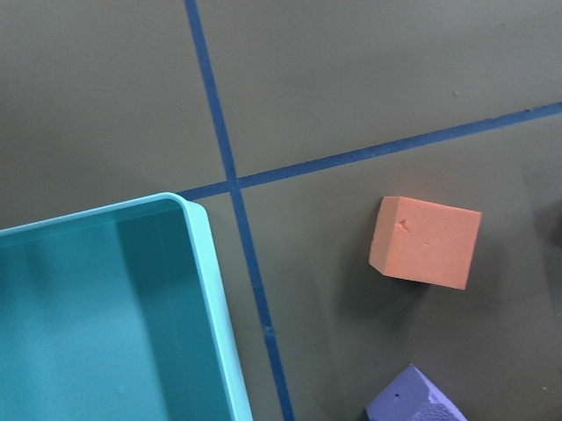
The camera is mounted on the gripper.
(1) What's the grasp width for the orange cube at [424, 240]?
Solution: About 78 mm.
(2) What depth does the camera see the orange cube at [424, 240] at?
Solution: About 307 mm.
